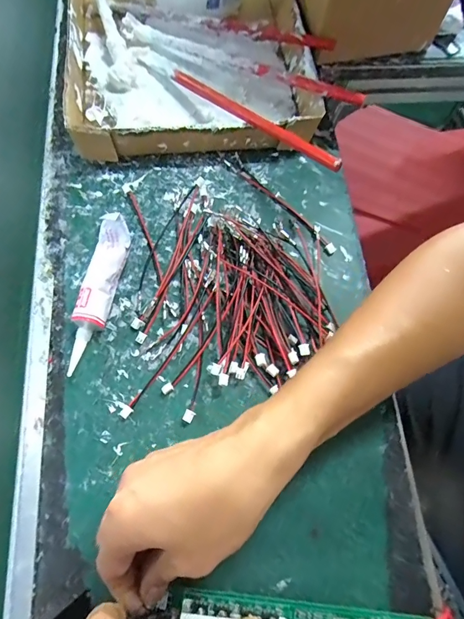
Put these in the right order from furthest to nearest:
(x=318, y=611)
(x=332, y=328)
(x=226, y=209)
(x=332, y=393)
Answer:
(x=226, y=209) → (x=332, y=328) → (x=318, y=611) → (x=332, y=393)

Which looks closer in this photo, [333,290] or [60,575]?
[60,575]

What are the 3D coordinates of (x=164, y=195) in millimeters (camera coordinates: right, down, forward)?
(-64, -107, 356)

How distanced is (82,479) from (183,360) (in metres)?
0.111

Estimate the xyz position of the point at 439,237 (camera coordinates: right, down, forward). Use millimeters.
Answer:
(141, -49, 258)

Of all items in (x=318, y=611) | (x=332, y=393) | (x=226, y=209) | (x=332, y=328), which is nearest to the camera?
(x=332, y=393)

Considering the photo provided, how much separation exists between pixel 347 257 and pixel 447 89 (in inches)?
12.23

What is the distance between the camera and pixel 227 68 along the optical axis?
15.75 inches

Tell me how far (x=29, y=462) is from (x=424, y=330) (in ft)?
0.943

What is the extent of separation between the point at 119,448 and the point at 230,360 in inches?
4.07

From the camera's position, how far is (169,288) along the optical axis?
324 mm

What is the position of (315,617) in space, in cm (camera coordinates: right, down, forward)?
(5.4, 20.1, 24.7)

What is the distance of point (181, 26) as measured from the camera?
1.387ft

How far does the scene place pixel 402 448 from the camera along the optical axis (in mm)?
292

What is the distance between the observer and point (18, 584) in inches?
9.96

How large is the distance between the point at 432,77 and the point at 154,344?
45.2cm

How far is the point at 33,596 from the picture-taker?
25.1 centimetres

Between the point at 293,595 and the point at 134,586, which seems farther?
the point at 293,595

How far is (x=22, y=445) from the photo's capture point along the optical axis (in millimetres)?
282

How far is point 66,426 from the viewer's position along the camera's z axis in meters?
0.283

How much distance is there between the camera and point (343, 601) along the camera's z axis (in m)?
0.258

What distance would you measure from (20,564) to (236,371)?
196 millimetres

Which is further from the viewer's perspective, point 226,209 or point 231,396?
point 226,209
